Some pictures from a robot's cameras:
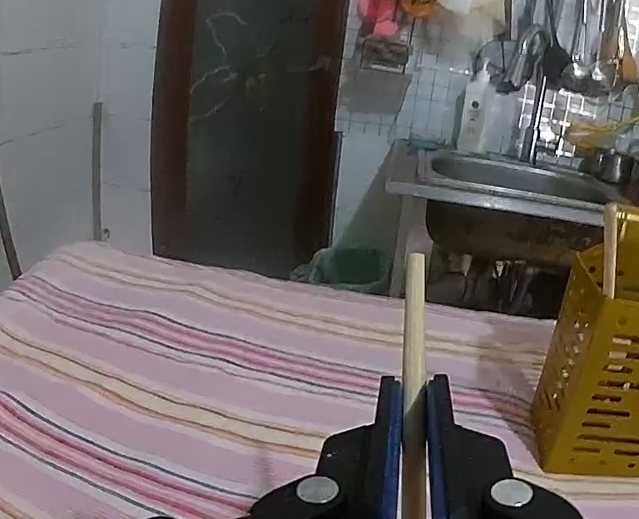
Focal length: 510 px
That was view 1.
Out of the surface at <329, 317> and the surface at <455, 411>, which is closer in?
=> the surface at <455, 411>
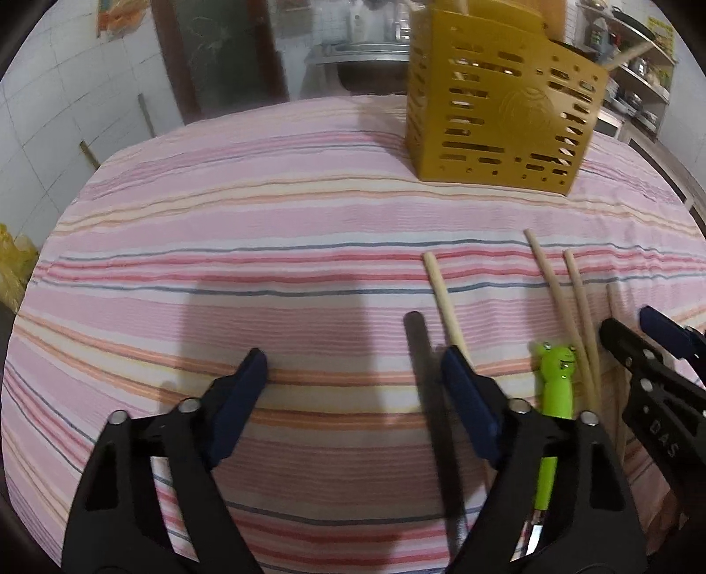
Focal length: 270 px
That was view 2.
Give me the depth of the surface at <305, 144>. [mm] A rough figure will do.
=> about 225 mm
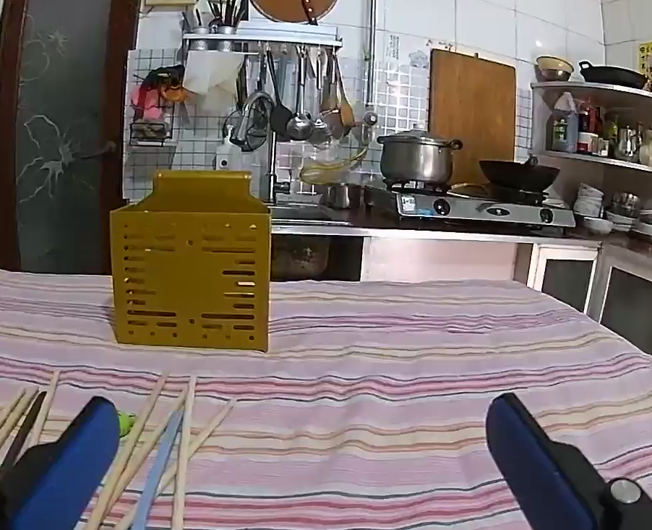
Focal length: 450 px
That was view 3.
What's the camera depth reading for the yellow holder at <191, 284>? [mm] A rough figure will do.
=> about 401 mm
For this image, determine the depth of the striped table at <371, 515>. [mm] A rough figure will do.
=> about 214 mm
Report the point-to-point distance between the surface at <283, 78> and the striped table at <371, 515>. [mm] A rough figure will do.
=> about 1593 mm
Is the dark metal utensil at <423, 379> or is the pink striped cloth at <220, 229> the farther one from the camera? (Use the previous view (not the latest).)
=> the pink striped cloth
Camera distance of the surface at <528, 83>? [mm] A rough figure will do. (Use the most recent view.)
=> about 1828 mm
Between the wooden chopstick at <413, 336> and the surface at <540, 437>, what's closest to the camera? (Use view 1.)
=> the wooden chopstick at <413, 336>
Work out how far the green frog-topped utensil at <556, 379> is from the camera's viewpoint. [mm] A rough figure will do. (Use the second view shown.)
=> about 93 mm
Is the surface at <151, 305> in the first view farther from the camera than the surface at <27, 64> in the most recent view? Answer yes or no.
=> no
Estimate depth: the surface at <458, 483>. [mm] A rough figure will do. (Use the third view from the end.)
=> about 72 mm
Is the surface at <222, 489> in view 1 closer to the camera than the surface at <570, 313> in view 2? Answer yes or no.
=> no
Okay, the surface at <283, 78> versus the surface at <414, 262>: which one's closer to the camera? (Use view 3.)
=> the surface at <414, 262>
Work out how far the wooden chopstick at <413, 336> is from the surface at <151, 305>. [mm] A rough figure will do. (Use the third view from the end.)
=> about 361 mm
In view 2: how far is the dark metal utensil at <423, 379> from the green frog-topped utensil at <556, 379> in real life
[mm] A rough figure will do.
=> about 64 mm
